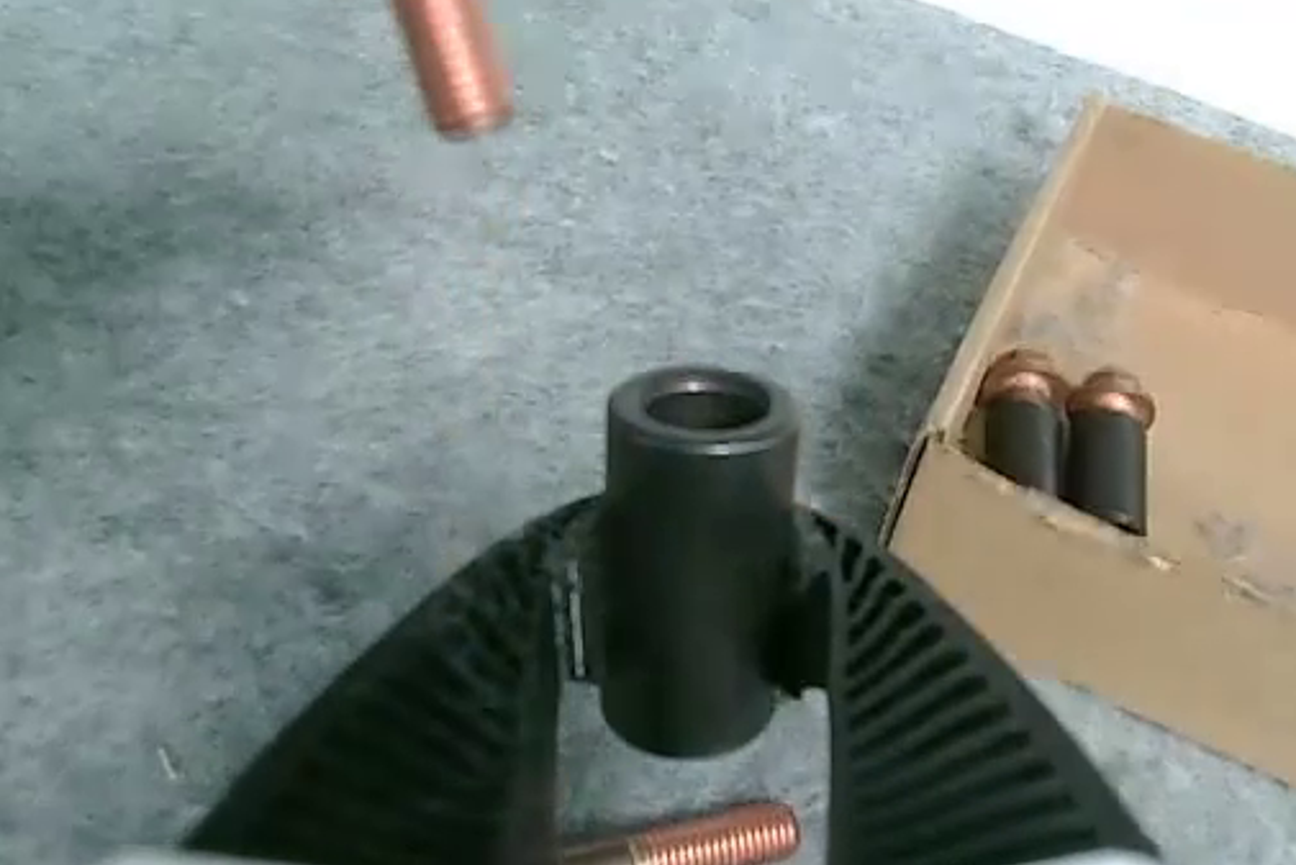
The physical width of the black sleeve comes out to 0.9 in.
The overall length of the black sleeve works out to 1.5 in.
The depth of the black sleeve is 4.0 in.
